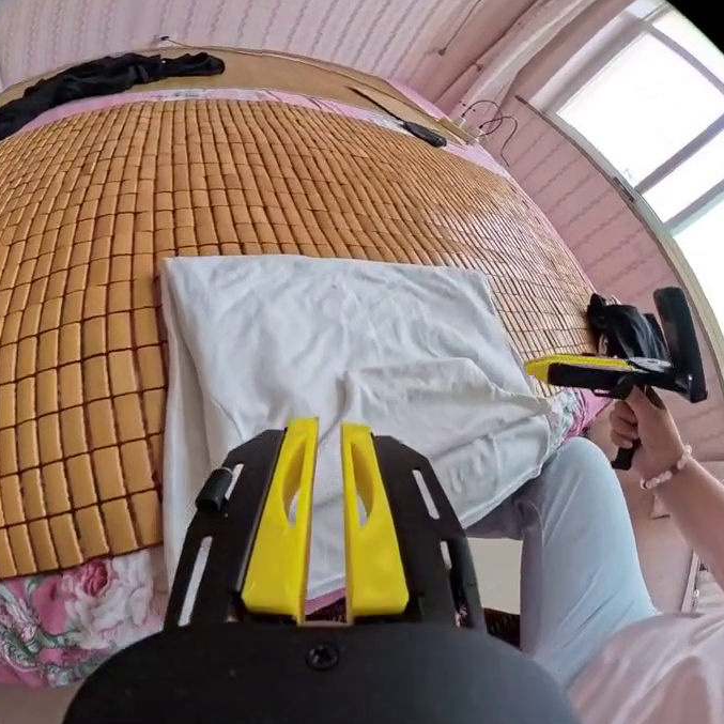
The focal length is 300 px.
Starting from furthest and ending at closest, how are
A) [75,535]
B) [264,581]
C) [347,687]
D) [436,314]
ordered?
[436,314]
[75,535]
[264,581]
[347,687]

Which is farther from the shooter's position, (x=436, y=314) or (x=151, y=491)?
(x=436, y=314)

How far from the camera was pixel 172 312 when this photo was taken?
0.243 metres

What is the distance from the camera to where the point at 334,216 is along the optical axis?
44.3cm

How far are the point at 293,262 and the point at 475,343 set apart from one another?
0.259m

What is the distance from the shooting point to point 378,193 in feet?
1.764

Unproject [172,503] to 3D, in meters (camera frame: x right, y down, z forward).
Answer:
(-0.140, 0.100, 0.177)

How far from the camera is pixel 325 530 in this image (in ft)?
0.713

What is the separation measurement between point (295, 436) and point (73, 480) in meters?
0.210

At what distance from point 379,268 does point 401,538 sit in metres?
0.377

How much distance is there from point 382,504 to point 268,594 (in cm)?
4.0

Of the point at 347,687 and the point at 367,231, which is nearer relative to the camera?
the point at 347,687

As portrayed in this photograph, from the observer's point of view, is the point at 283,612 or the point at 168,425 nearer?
the point at 283,612

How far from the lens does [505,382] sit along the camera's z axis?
1.307 feet

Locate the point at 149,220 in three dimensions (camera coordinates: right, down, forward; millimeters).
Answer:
(-252, -187, 296)

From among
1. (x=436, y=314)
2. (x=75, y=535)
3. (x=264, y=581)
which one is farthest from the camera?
(x=436, y=314)

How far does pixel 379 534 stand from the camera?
0.228ft

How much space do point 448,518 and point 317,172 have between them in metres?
0.574

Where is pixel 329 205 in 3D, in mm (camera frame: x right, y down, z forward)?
(-46, -251, 453)

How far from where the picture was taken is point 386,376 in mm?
324

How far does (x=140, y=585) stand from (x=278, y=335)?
0.244 m

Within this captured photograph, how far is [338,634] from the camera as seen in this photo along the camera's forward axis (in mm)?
40

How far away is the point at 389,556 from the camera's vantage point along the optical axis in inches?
2.49
